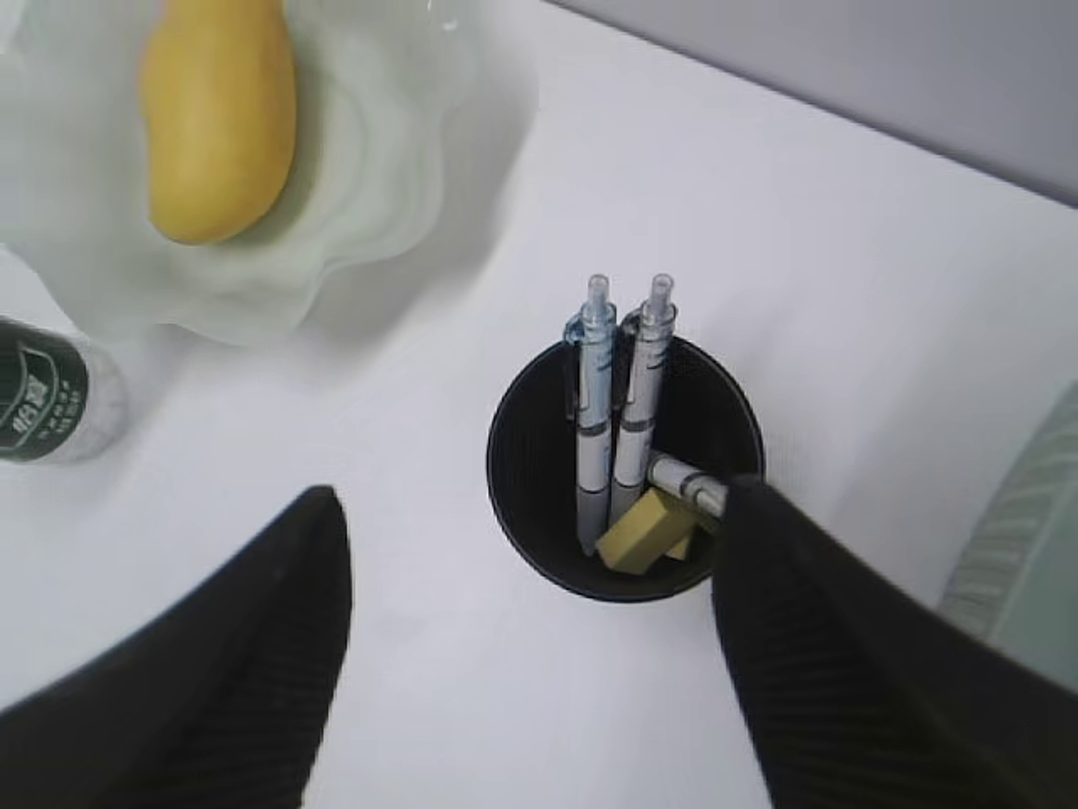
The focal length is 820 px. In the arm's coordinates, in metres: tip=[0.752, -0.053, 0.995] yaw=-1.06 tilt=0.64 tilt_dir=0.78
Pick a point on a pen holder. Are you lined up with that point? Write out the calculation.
Pen holder: at (536, 447)
Spot straight below the gripper: (625, 536)
Error right in the image ≈ -0.027 m
Error up in the image ≈ 0.029 m
Image right, in the arm's axes = (cos(yaw), sin(yaw)) = (cos(-1.06), sin(-1.06)) = (0.489, -0.872)
Image up, in the arm's axes = (-sin(yaw), cos(yaw)) = (0.872, 0.489)
Move = error right × image right + error up × image up = -0.027 × (0.489, -0.872) + 0.029 × (0.872, 0.489) = (0.012, 0.038) m
New position = tip + move = (0.752, -0.053) + (0.012, 0.038) = (0.764, -0.015) m
Distance to move = √(0.012² + 0.038²) = 0.040 m
Lined up (within 0.02 m)? 0.040 ≥ 0.02, so no
